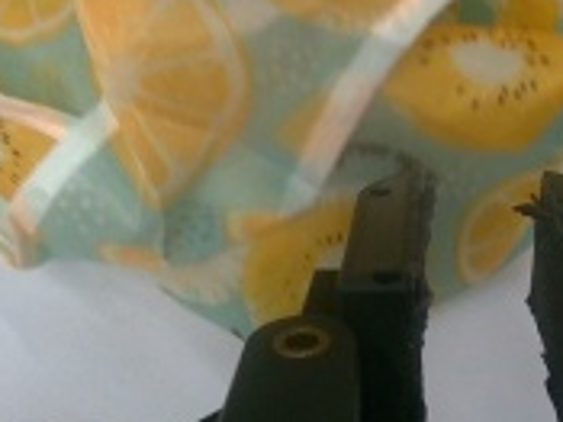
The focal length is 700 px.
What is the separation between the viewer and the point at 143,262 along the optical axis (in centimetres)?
16.8

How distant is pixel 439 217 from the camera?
17.0cm

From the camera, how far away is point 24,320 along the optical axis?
7.61 inches

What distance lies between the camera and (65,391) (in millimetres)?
190

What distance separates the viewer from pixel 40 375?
19.0cm

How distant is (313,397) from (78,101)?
0.405 feet

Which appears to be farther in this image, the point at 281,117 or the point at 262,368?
the point at 281,117

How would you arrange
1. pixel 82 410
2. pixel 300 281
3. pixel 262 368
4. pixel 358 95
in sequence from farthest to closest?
pixel 82 410, pixel 300 281, pixel 358 95, pixel 262 368

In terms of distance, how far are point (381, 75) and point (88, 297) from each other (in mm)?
100

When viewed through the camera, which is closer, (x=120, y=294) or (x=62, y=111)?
(x=62, y=111)

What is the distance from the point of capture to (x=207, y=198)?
0.160 meters

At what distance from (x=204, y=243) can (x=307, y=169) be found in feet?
0.096

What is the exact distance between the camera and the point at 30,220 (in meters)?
0.161

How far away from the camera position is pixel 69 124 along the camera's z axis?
162 millimetres

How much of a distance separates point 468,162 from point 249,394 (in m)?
0.108

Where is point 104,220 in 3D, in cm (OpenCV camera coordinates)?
(-3.6, 0.2, 15.8)

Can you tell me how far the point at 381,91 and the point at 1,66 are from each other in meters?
0.093

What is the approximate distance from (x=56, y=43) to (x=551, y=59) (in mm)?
114

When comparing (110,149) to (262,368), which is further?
(110,149)

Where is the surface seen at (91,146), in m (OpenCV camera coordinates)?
(-0.039, -0.014, 0.156)

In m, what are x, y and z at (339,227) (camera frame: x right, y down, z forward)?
(0.014, 0.004, 0.164)

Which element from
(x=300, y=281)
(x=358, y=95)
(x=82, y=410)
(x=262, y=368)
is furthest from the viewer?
(x=82, y=410)

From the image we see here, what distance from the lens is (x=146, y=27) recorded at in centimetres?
14.1
